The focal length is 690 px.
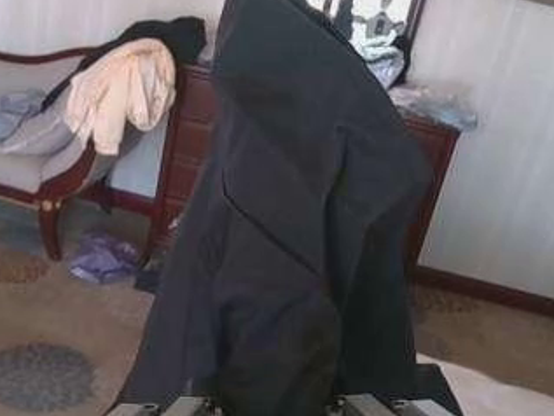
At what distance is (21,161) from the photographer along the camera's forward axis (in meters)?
2.770

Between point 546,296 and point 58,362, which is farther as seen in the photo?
point 546,296

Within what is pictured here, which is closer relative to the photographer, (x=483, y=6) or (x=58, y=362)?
(x=58, y=362)

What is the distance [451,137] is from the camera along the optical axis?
2.805 metres

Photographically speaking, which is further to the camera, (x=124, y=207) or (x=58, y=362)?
(x=124, y=207)

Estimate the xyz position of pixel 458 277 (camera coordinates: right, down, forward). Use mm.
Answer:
(907, 349, 3517)

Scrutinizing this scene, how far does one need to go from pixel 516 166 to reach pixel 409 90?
2.589 feet

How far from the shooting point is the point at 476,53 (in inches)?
125.37

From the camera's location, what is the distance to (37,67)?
330.7 centimetres

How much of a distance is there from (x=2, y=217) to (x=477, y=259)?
7.582 ft

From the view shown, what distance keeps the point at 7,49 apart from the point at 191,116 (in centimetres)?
117.2

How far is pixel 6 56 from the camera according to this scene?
3361 mm

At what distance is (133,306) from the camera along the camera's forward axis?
266.9cm

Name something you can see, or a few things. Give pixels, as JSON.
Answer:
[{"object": "clothes", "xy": [275, 224]}]

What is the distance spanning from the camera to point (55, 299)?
2571mm

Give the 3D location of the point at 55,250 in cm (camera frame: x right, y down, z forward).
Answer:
(-94.3, 18.3, 285.9)

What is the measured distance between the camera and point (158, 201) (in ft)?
9.983

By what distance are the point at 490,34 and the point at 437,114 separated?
2.021 ft
